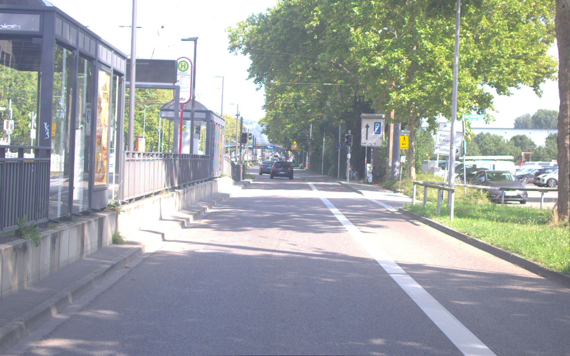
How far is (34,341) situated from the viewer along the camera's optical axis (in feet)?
26.7

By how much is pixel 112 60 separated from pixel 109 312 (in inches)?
260

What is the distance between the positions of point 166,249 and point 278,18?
157 ft

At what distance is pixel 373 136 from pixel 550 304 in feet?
174

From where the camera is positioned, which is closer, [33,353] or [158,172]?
[33,353]

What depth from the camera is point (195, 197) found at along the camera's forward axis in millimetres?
27677

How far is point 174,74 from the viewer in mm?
27386

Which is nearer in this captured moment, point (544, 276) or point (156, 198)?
point (544, 276)

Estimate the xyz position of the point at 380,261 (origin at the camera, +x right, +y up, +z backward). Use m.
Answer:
(1.38, -1.23, -14.41)

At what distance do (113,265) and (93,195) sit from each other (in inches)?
83.2

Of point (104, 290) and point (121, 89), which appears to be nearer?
point (104, 290)

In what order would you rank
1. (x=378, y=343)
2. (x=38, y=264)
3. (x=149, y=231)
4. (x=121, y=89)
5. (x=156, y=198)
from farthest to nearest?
(x=156, y=198) → (x=149, y=231) → (x=121, y=89) → (x=38, y=264) → (x=378, y=343)

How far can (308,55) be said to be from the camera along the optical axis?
6037 centimetres

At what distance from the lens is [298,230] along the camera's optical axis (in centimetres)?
2010

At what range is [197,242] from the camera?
55.5 ft

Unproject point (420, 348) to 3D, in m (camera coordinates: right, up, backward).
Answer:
(1.08, -1.36, -8.02)

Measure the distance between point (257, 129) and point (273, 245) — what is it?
174ft

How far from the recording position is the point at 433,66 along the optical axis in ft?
169

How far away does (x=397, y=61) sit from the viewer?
1792 inches

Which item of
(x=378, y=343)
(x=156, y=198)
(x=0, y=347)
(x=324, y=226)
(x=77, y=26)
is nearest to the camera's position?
(x=0, y=347)

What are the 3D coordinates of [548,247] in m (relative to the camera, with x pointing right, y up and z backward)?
(3.87, -1.07, -14.85)

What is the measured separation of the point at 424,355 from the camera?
7795 millimetres

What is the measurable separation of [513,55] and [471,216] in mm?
28291
